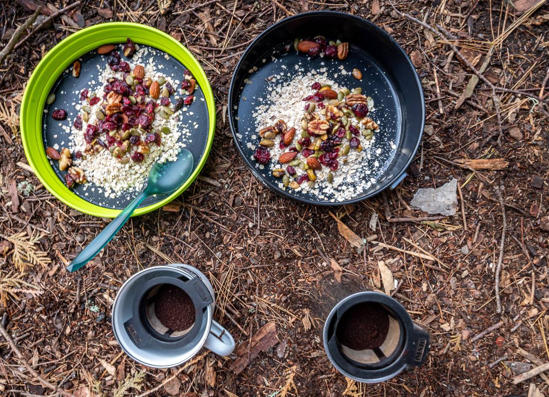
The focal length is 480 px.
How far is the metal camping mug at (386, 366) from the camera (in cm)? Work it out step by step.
Edge pixels: (322, 336), (430, 336)
Actual size ≈ 9.9 cm
Apparent size = 430 - 322 = 108 px
Depth = focal length · actual size / apparent size = 480 · 9.9 / 108 = 44.0 cm
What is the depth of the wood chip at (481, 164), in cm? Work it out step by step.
Edge pixels: (454, 162), (508, 162)
Actual size ≈ 5.9 cm
Apparent size = 508 - 454 = 54 px
Depth = focal length · actual size / apparent size = 480 · 5.9 / 54 = 52.4 cm
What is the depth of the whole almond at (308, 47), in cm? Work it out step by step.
Edge pixels: (297, 46), (319, 46)
Actual size ≈ 2.4 cm
Apparent size = 319 - 297 = 22 px
Depth = focal length · actual size / apparent size = 480 · 2.4 / 22 = 52.4 cm
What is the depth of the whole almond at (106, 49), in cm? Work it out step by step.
Edge pixels: (97, 51), (116, 47)
Actual size ≈ 2.1 cm
Apparent size = √((116 - 97)² + (51 - 47)²) = 19 px
Depth = focal length · actual size / apparent size = 480 · 2.1 / 19 = 53.1 cm
